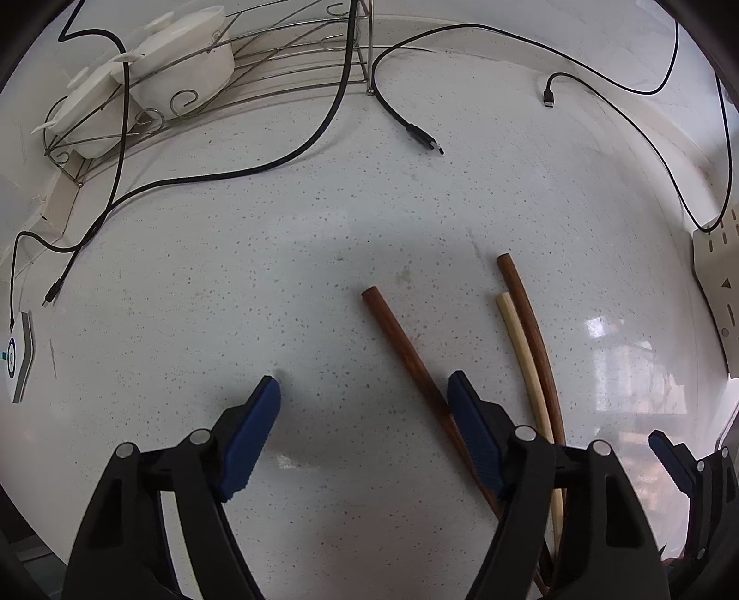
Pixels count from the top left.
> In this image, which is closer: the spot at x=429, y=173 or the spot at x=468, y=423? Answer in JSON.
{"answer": "spot at x=468, y=423"}
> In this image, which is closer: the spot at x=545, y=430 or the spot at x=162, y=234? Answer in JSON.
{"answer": "spot at x=545, y=430"}
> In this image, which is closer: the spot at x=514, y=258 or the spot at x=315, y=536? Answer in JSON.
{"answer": "spot at x=315, y=536"}
